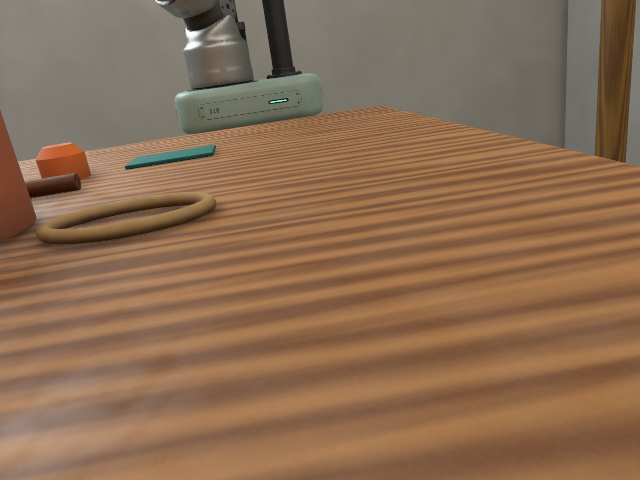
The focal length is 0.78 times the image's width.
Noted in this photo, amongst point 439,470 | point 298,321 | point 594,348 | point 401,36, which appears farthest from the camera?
point 401,36

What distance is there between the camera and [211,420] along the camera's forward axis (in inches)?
6.31

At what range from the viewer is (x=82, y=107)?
89.43 inches

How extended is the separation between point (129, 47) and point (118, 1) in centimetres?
18.6

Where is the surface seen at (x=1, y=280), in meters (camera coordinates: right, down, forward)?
(-0.201, 0.026, 0.319)

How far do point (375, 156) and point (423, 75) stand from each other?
208.1 cm

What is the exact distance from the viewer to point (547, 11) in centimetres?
243.0

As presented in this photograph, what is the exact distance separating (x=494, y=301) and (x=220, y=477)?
0.127 m

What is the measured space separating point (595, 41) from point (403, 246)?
96.84 inches

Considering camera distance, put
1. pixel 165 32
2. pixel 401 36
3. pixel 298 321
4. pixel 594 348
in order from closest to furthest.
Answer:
1. pixel 594 348
2. pixel 298 321
3. pixel 165 32
4. pixel 401 36

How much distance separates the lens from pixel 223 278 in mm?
271

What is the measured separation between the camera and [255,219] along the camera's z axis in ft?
1.216

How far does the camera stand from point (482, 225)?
0.963 feet

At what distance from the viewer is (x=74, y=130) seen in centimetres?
229.7

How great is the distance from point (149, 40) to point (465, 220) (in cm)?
226.8

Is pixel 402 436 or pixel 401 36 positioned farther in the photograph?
pixel 401 36

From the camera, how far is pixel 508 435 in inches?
5.39

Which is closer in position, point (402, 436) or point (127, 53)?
point (402, 436)

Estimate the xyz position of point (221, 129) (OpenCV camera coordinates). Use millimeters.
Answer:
(-215, -241, 1102)

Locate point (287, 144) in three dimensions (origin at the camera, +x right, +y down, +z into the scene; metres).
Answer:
(-0.045, -0.134, 0.706)

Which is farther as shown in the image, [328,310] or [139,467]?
[328,310]

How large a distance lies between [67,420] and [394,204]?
0.248 m

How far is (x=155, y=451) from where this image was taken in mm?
150
